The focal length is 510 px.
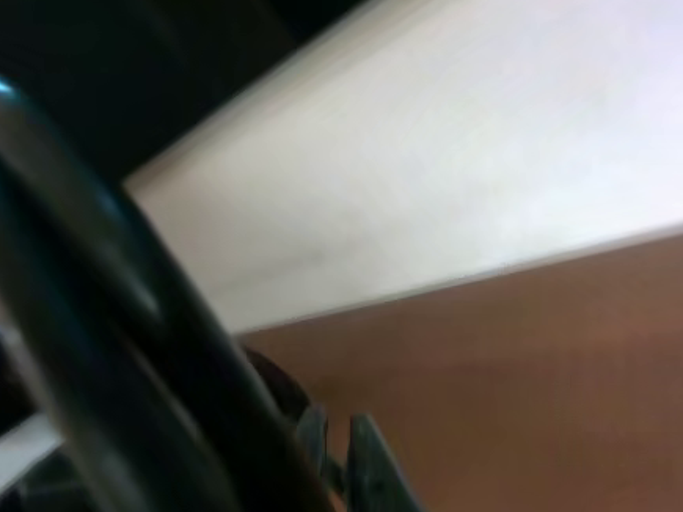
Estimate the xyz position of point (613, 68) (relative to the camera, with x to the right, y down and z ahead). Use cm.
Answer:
(25.9, -17.9, 48.1)

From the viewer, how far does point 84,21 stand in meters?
0.773

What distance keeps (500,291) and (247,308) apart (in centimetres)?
52.8

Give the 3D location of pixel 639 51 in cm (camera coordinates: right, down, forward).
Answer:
(27.5, -18.9, 46.4)

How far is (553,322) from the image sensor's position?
2.014 feet

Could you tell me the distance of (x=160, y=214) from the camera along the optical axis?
0.897m

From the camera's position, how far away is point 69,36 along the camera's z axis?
31.37 inches

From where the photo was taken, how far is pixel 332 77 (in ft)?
1.937

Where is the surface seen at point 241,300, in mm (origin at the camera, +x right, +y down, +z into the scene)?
(-200, 89, 1016)

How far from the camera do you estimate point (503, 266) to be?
0.716 meters

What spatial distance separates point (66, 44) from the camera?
0.806 metres

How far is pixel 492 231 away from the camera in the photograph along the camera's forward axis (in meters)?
0.679

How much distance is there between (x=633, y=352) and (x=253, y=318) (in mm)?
716

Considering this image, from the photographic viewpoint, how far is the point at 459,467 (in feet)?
1.842

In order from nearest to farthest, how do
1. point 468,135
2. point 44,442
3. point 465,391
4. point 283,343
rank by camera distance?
point 44,442 < point 468,135 < point 465,391 < point 283,343

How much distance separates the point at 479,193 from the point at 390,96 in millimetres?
168

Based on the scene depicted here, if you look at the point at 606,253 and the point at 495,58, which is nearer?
the point at 495,58

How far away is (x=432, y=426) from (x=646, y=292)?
0.288m

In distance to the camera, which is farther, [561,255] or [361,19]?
[561,255]

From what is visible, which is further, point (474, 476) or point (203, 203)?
point (203, 203)

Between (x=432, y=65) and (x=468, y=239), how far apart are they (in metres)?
0.256

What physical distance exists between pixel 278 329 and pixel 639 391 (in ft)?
2.256

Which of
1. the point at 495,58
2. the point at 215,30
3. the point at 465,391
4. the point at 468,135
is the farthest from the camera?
the point at 215,30
